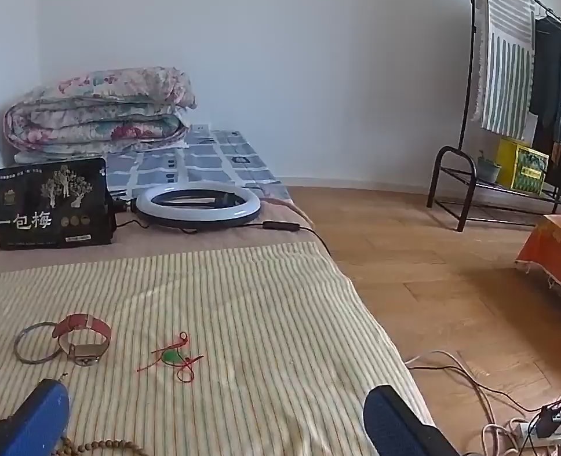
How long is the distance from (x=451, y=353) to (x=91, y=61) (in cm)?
190.5

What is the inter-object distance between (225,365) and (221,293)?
128 millimetres

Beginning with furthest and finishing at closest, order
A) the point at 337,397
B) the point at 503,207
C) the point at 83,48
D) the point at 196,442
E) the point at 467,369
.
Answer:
1. the point at 503,207
2. the point at 83,48
3. the point at 467,369
4. the point at 337,397
5. the point at 196,442

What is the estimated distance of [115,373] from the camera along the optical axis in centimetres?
31.7

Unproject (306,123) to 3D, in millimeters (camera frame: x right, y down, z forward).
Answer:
(156, -566, 1884)

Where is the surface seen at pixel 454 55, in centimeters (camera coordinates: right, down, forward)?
(114.0, -110.5, 188.3)

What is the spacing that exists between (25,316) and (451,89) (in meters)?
2.383

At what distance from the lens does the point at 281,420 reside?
0.295m

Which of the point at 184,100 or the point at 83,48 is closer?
the point at 184,100

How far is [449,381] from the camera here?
2.601ft

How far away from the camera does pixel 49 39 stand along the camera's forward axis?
133.1cm

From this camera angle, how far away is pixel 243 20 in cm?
157.7

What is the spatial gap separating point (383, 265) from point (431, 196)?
92.0 cm

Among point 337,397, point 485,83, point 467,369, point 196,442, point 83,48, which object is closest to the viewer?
point 196,442

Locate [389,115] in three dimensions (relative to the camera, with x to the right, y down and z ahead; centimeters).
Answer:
(65.4, -66.9, 196.7)

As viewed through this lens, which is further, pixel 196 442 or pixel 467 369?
pixel 467 369

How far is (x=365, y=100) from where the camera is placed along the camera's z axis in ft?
6.241

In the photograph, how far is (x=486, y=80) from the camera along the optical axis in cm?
156.1

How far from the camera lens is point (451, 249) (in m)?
1.521

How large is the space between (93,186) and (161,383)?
378 millimetres

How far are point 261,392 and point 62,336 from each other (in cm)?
22.2

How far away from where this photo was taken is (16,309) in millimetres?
376

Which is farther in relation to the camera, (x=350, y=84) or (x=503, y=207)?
(x=503, y=207)
